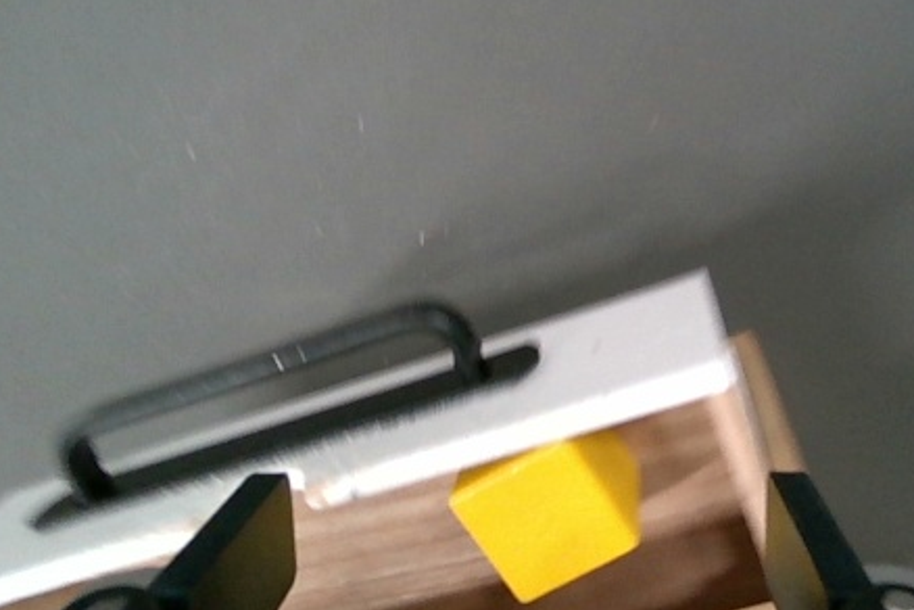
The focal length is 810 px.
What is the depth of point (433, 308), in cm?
27.8
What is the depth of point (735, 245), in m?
0.42
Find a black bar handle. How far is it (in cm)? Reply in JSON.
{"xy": [410, 318], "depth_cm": 27.6}
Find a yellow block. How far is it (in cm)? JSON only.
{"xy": [549, 514], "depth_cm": 27.4}
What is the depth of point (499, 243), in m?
0.43
